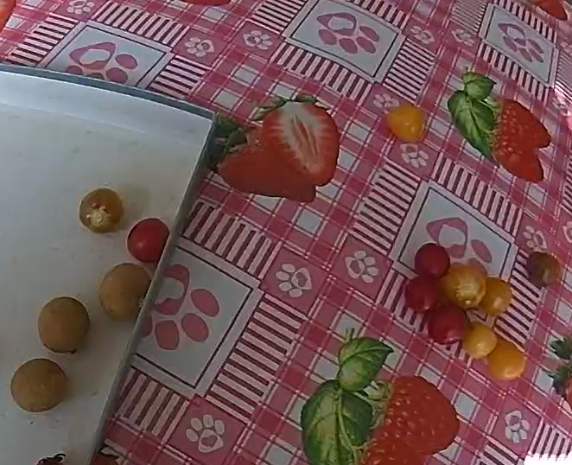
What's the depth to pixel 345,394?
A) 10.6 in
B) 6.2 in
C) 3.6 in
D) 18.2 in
A
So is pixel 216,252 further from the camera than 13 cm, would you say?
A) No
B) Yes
B
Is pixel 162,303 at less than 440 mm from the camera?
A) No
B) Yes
B
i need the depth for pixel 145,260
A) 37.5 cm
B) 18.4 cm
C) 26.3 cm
C
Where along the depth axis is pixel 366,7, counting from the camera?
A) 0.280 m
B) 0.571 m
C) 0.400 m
C
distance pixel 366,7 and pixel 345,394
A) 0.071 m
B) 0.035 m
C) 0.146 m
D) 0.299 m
D
